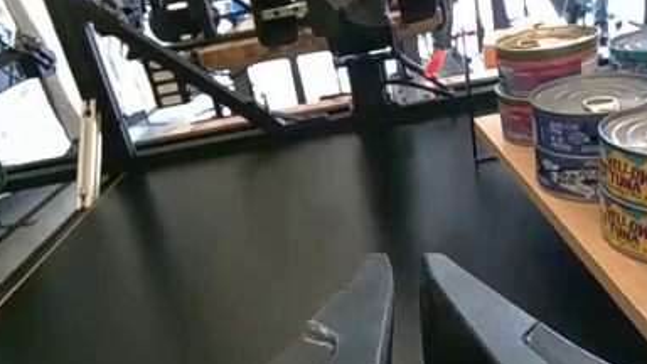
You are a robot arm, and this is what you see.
Q1. Estimate the camera's range to point (118, 243). (in cm) Use a full sentence.
A1. The range from the camera to point (118, 243) is 57.3 cm.

Q2. Estimate the camera's range to point (634, 341). (in cm) Use a full sentence.
A2. The range from the camera to point (634, 341) is 29.6 cm.

Q3. Estimate the camera's range to point (565, 282). (in cm) Use a full sentence.
A3. The range from the camera to point (565, 282) is 35.7 cm.

Q4. Estimate the camera's range to point (106, 354). (in cm) Use a full sentence.
A4. The range from the camera to point (106, 354) is 39.9 cm.

Q5. Estimate the camera's range to point (203, 162). (in cm) Use a full sentence.
A5. The range from the camera to point (203, 162) is 75.7 cm.

Q6. Estimate the camera's range to point (425, 73). (in cm) Use a full sentence.
A6. The range from the camera to point (425, 73) is 75.2 cm.

Q7. What's the range from the camera to point (563, 265), in cm? Use a full sentence.
A7. From the lens, point (563, 265) is about 37.5 cm away.

